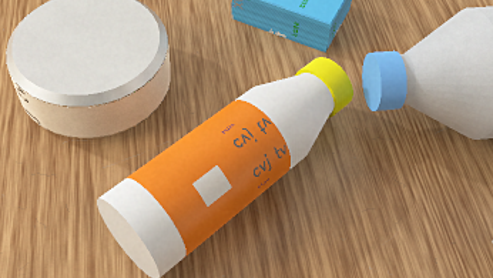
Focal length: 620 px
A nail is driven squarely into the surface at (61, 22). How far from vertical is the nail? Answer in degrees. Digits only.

0

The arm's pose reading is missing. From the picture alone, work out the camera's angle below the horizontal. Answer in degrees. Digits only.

54

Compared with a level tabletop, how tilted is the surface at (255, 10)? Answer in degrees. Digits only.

90

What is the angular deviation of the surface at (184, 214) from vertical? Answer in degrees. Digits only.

47

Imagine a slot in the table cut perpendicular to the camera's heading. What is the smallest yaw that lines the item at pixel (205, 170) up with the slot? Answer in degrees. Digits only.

44

